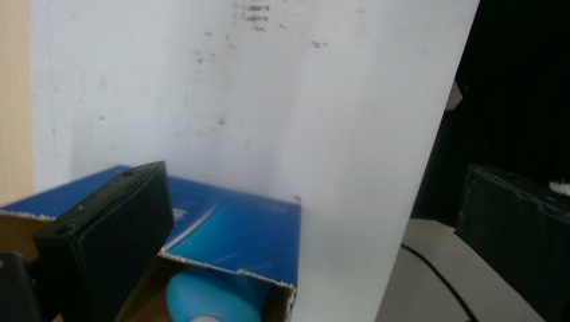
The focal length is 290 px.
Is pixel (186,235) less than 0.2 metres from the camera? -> No.
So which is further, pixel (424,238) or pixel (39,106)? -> Pixel (424,238).
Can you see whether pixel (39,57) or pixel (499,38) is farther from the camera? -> Pixel (499,38).
